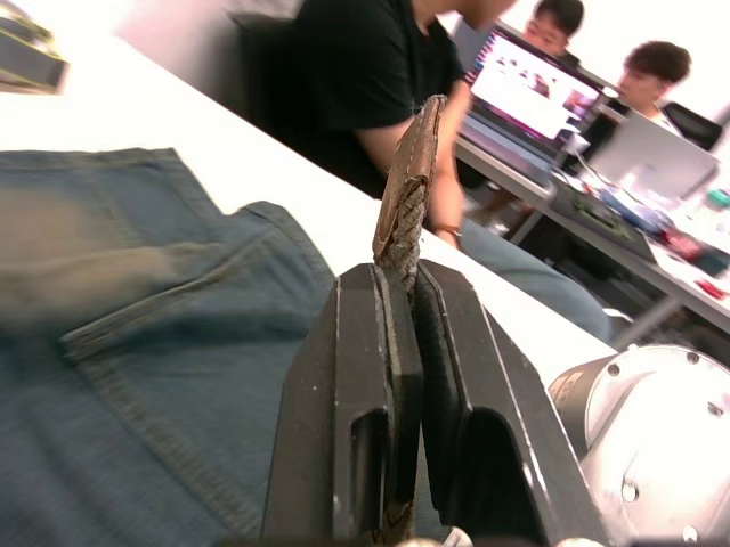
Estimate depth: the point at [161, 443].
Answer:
21.5 cm
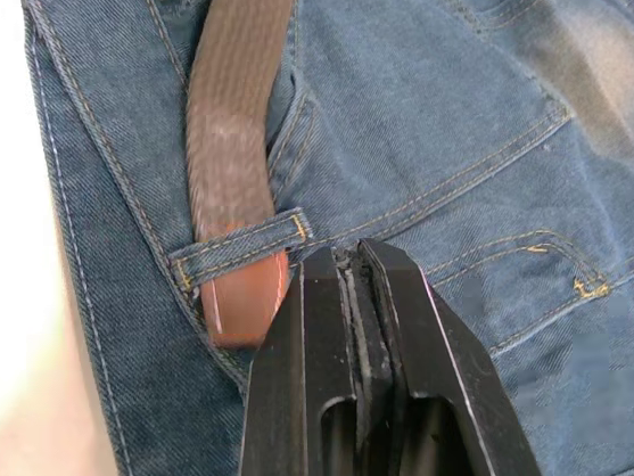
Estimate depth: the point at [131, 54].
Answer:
14.5 cm
